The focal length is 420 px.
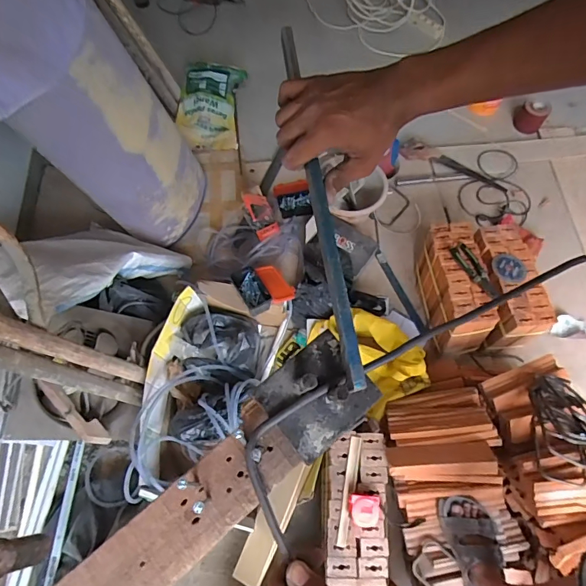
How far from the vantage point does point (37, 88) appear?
94.9 centimetres

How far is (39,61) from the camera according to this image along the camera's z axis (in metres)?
0.92

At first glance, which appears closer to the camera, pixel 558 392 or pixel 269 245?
pixel 558 392

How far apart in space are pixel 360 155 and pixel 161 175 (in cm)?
104.8

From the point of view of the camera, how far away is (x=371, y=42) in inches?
76.57

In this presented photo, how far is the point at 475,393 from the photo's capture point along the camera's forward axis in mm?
1077

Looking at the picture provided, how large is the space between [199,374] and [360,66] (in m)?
1.79

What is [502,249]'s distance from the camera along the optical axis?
1276mm

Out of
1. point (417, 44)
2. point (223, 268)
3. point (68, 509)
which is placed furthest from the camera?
point (417, 44)

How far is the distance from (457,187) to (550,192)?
35.3 centimetres

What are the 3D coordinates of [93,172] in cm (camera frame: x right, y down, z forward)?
(-54.6, -32.8, 115.4)

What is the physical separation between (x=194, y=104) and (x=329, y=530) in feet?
4.94

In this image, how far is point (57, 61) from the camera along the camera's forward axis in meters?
0.95

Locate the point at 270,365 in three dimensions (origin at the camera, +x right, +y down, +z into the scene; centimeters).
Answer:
(-7.0, 22.2, 129.5)

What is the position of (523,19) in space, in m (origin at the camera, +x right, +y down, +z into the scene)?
(0.181, -0.216, 0.333)

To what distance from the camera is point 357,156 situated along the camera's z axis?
402 mm

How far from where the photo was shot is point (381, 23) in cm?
204.9

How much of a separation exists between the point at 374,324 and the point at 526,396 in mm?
425

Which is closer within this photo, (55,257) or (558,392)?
(558,392)

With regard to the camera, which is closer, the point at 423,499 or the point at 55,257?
the point at 423,499

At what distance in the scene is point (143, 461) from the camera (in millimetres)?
989

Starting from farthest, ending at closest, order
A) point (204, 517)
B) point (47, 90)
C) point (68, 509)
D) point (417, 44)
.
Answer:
point (417, 44) → point (68, 509) → point (47, 90) → point (204, 517)

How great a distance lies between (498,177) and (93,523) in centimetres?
175.7
